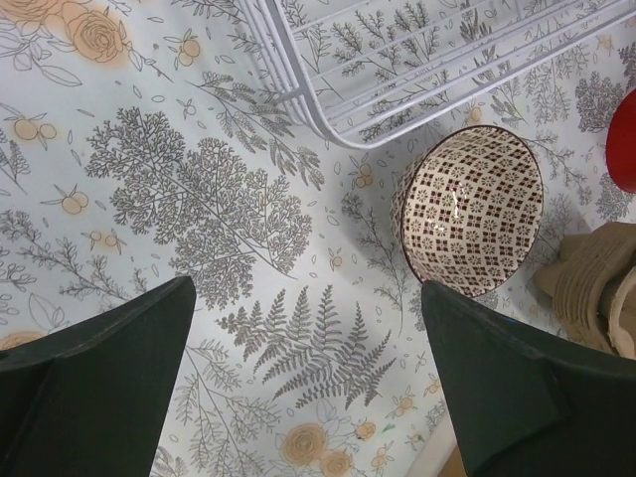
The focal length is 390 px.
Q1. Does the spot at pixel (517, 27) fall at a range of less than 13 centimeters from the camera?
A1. No

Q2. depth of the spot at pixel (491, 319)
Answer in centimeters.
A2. 10.1 centimeters

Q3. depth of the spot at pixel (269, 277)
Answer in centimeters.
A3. 28.5 centimeters

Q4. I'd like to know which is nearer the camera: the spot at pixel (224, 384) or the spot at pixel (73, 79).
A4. The spot at pixel (73, 79)

